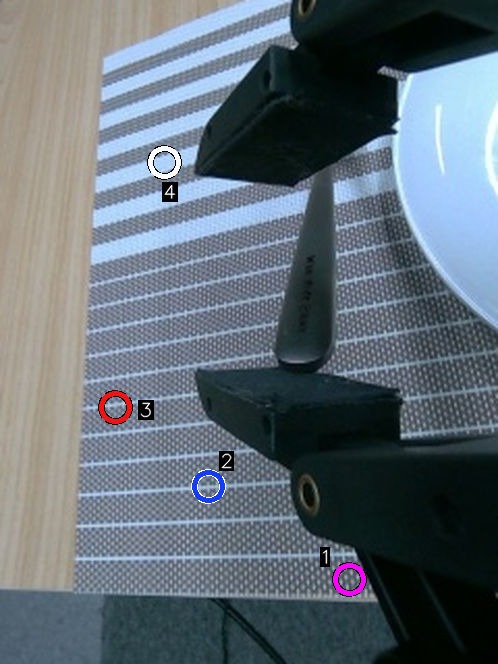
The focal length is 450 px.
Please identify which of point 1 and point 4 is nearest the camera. Point 1.
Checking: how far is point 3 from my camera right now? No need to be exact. 9 inches.
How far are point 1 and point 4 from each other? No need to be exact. 8 inches.
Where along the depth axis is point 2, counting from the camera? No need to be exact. 8 inches.
